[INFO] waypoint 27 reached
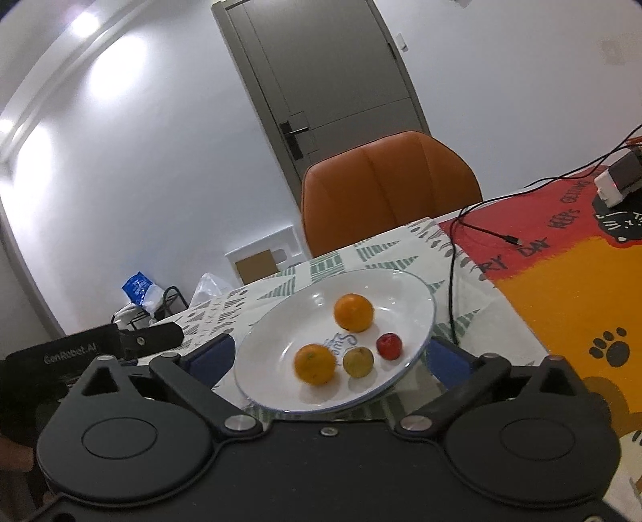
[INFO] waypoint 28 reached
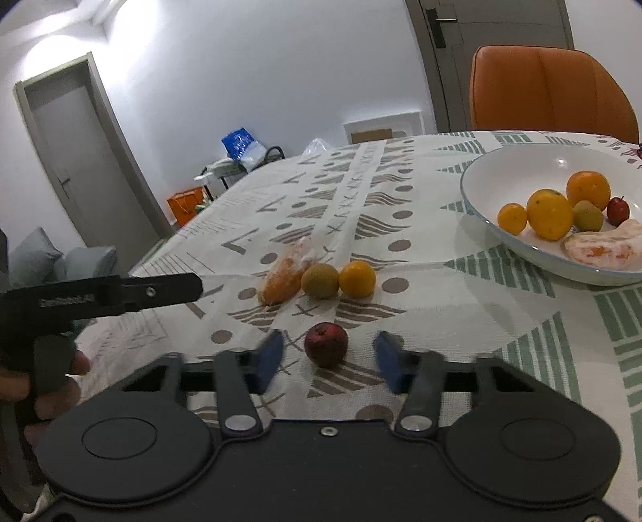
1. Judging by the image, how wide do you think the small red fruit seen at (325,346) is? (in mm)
approx. 25 millimetres
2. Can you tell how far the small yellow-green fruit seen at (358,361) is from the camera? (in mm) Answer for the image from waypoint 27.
approx. 247 millimetres
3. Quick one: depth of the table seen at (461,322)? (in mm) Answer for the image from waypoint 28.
approx. 163 millimetres
